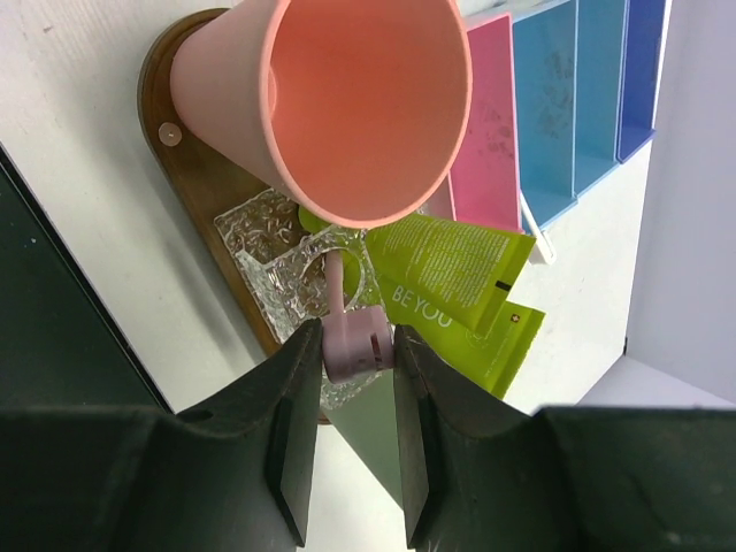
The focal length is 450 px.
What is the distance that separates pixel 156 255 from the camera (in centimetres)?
27.1

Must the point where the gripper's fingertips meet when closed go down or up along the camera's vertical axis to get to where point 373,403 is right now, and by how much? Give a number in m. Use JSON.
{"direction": "down", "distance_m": 0.063}

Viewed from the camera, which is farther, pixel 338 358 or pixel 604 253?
pixel 604 253

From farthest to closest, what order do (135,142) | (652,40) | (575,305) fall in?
(575,305)
(652,40)
(135,142)

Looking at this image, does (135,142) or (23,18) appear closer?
(23,18)

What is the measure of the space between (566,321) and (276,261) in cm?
57.0

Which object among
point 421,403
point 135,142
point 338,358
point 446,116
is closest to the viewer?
point 421,403

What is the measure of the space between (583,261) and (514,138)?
369mm

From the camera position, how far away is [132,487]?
32 millimetres

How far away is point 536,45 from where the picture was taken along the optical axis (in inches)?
14.11

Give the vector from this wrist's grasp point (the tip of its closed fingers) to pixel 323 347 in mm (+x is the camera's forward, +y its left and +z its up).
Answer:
(-16, 9, -3)

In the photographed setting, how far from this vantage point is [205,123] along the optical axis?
0.617 feet

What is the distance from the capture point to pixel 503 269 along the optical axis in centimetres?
18.6

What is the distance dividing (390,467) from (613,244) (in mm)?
566

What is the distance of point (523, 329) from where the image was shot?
210 millimetres

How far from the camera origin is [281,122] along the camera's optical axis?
25.3cm

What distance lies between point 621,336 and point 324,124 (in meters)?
0.805

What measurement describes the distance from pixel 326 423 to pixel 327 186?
24.0cm

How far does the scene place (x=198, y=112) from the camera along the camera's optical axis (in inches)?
7.40

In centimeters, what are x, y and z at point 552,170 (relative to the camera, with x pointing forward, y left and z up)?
(40.6, -16.9, 9.4)

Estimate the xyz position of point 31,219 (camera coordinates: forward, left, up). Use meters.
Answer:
(0.227, 0.169, 0.028)

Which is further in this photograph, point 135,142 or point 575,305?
point 575,305

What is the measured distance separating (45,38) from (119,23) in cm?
3.4

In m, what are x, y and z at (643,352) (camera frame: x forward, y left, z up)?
(0.879, -0.545, -0.153)

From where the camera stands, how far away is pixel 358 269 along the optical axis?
0.230 metres

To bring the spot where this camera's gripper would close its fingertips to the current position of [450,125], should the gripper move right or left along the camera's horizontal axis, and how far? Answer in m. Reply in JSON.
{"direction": "right", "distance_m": 0.036}

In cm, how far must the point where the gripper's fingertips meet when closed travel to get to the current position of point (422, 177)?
6.8
